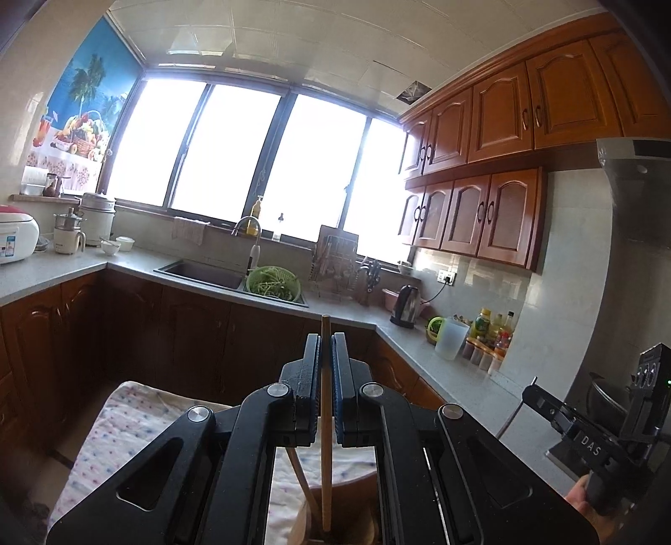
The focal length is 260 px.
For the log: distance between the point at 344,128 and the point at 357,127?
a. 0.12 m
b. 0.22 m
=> a.
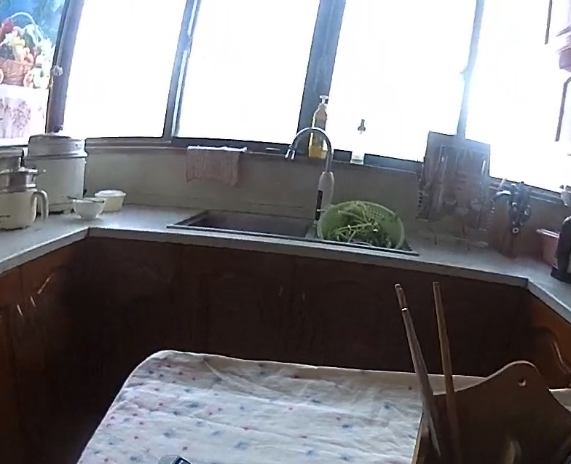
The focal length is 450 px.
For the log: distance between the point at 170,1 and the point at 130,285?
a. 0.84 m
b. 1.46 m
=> b.
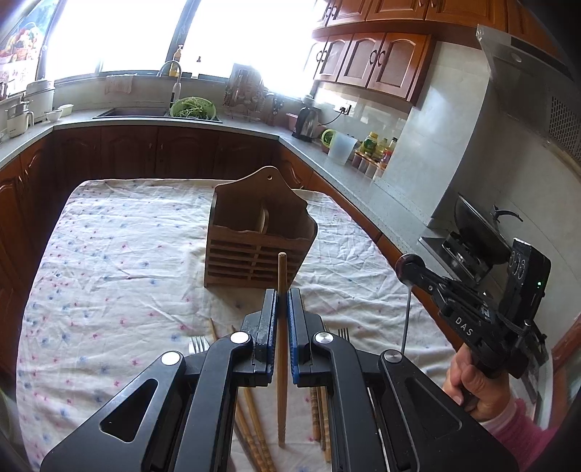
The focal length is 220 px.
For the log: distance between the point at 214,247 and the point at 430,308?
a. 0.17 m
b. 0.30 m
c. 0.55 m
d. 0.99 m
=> c.
